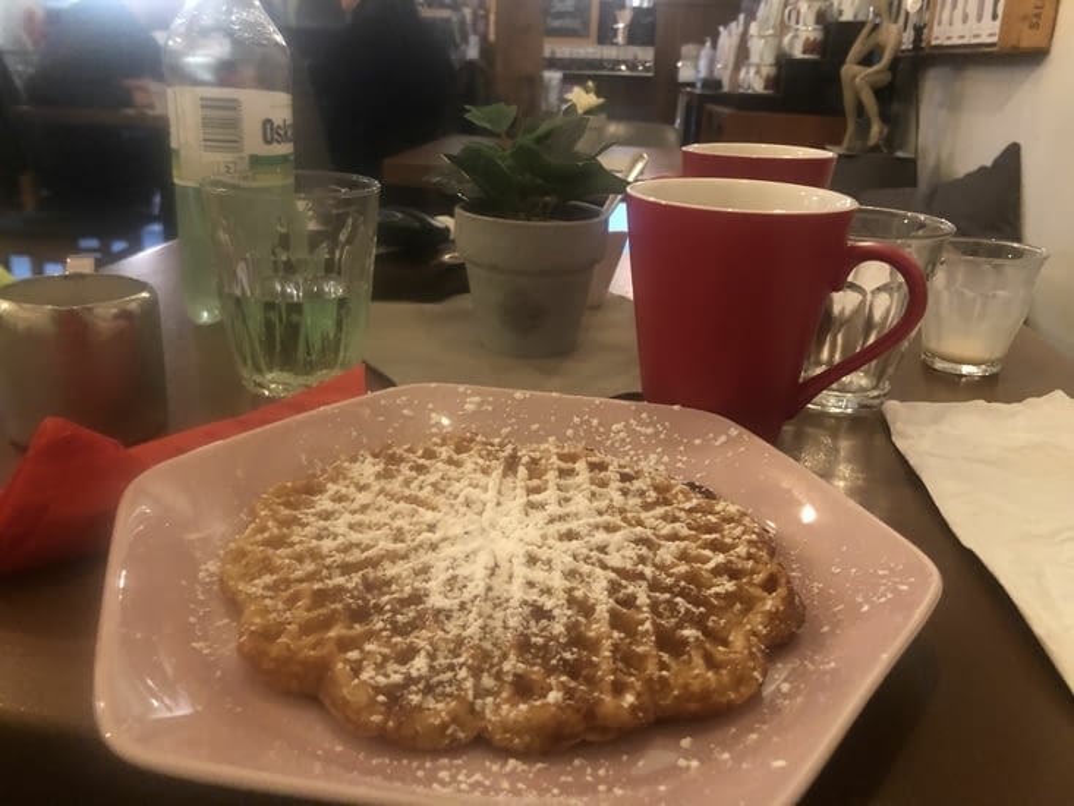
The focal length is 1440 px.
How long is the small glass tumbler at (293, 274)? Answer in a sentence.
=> In real life, the small glass tumbler at (293, 274) is about 10.3 centimeters long.
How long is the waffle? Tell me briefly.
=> In real life, the waffle is about 20.1 centimeters long.
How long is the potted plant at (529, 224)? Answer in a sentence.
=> In real life, the potted plant at (529, 224) is about 11.1 centimeters long.
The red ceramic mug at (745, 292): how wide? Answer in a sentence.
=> For the red ceramic mug at (745, 292), the width is 12.3 centimeters.
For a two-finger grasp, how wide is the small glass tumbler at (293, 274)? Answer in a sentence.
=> Width-wise, the small glass tumbler at (293, 274) comes in at 7.1 centimeters.
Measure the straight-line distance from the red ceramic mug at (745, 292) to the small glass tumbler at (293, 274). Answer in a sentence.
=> The direct distance between the red ceramic mug at (745, 292) and the small glass tumbler at (293, 274) works out to 21.3 centimeters.
